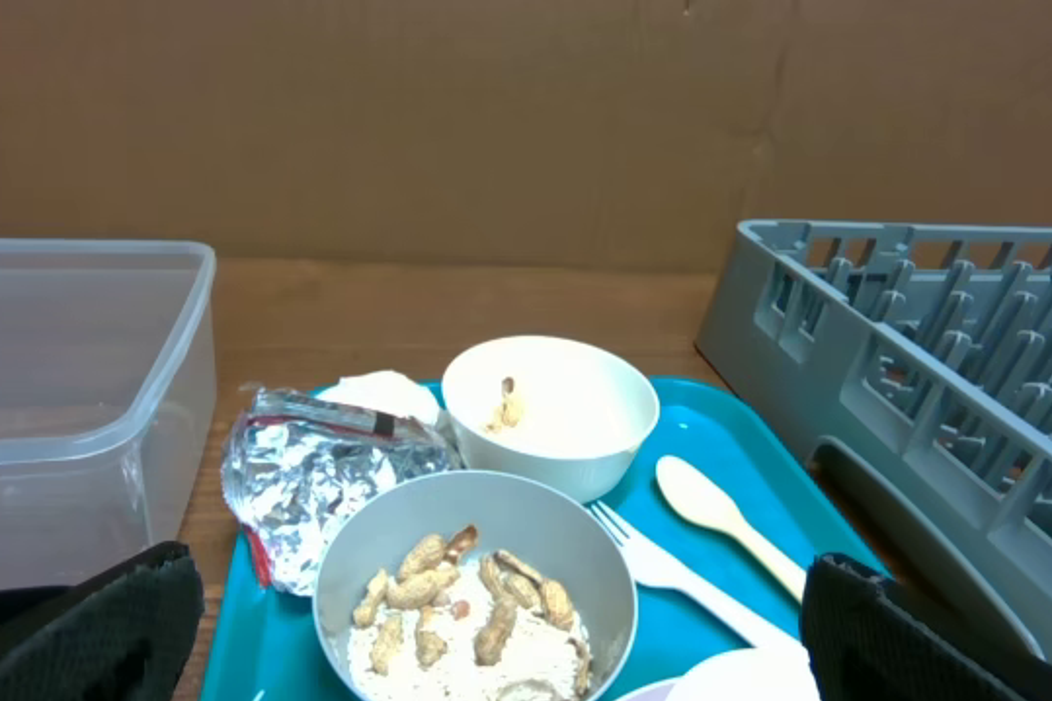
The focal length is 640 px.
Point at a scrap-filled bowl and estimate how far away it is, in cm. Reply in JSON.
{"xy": [529, 520], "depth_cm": 28.5}
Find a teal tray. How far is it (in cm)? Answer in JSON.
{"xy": [270, 662], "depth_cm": 25.0}
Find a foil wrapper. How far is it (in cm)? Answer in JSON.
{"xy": [317, 455], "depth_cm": 29.0}
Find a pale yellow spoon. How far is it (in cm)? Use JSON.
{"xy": [693, 496], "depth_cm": 34.0}
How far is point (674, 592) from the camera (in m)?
0.297
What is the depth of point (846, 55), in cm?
56.3
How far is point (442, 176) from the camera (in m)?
0.579
